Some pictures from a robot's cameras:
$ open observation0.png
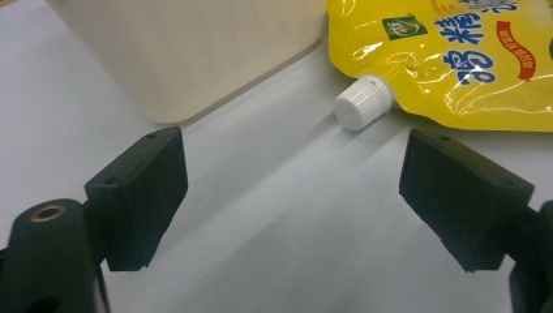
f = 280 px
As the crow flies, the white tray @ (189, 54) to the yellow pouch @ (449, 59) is thirteen centimetres.
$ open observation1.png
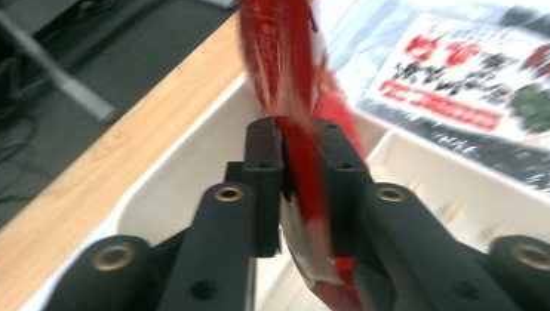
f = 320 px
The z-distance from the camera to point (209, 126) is fifteen centimetres.
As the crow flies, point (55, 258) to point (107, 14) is one hundred seventy-seven centimetres.
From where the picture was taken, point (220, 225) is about seven centimetres away.
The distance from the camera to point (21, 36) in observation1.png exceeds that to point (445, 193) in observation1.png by one hundred centimetres.
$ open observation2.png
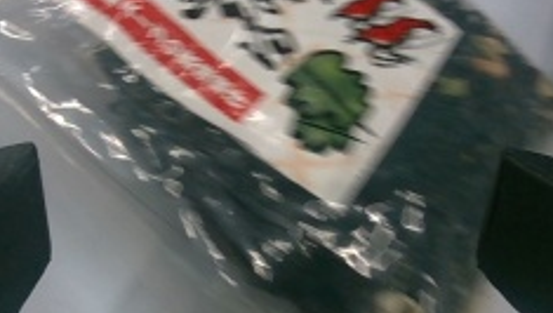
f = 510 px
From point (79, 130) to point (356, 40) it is ten centimetres.
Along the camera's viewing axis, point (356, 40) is eighteen centimetres out.
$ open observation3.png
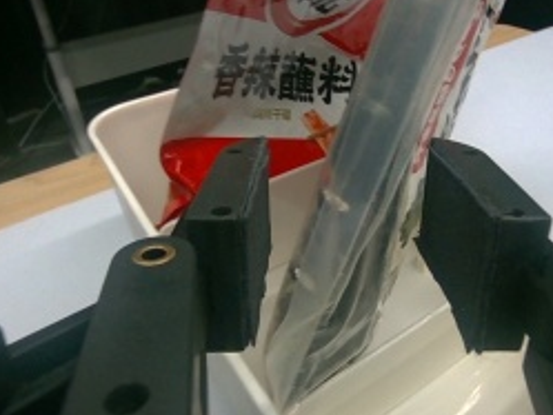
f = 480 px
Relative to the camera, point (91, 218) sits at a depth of thirty-four centimetres.
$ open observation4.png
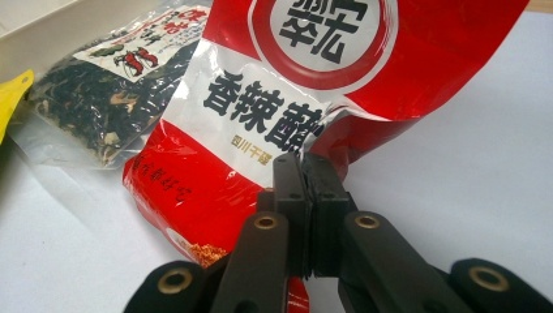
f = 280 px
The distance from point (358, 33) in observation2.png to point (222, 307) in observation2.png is ten centimetres.
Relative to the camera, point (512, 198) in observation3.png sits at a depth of eight centimetres.
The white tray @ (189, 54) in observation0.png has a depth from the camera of fourteen centimetres.
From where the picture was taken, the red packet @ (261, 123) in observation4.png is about fourteen centimetres away.
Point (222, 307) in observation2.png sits fourteen centimetres from the camera.
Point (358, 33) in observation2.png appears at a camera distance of eighteen centimetres.
